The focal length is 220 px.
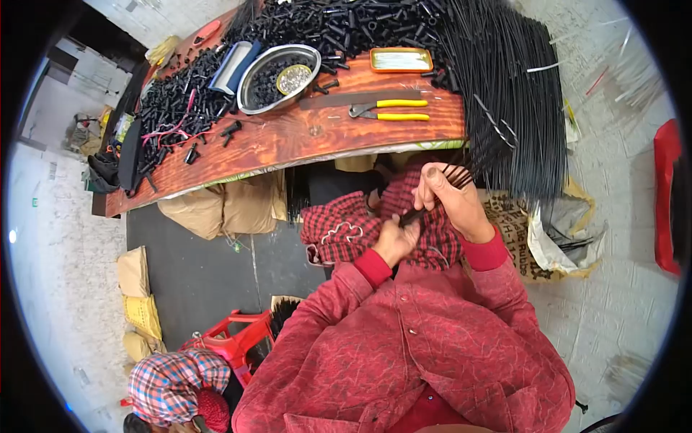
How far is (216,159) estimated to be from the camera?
1.656ft

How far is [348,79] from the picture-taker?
1.510ft

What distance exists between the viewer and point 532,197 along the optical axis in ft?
1.197

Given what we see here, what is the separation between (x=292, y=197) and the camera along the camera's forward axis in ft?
4.194

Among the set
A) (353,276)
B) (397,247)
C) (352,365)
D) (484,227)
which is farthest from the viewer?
(397,247)

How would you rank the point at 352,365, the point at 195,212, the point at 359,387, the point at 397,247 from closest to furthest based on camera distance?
the point at 359,387 → the point at 352,365 → the point at 397,247 → the point at 195,212

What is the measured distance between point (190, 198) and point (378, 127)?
2.789ft

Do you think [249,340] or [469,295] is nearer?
[469,295]

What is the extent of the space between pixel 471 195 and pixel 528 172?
26.0cm

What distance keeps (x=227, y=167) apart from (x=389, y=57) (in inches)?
18.94

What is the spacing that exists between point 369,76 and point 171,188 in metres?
0.686

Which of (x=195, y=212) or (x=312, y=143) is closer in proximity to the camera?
(x=312, y=143)

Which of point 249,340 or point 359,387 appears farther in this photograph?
point 249,340

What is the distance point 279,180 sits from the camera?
49.76 inches

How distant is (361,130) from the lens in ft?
1.438

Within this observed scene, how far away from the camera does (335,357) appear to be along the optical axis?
202mm

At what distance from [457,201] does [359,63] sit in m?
0.423

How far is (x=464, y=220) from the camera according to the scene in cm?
25.4

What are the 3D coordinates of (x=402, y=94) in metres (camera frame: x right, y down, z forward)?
(0.116, -0.254, 0.428)

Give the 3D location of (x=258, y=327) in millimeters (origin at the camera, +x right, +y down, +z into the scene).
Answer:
(-497, 637, 1018)

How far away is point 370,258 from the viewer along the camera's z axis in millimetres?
426

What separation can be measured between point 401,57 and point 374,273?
0.504 m

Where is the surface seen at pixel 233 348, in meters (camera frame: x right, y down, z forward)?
(-0.564, 0.668, 0.812)
